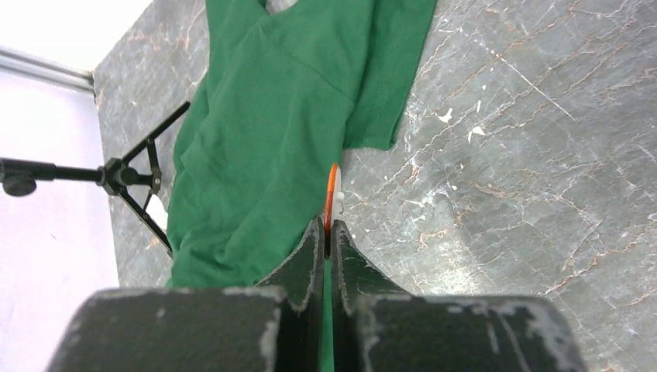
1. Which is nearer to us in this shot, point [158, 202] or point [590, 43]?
point [590, 43]
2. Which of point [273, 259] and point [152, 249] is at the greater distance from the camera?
point [152, 249]
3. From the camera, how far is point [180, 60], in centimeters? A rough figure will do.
43 cm
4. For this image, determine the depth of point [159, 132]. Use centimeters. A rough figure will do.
40 cm
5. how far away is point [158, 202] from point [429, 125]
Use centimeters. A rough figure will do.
35 cm
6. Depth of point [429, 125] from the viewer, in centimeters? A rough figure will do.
25 cm
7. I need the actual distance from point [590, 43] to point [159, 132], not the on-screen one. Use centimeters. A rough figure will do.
41 cm
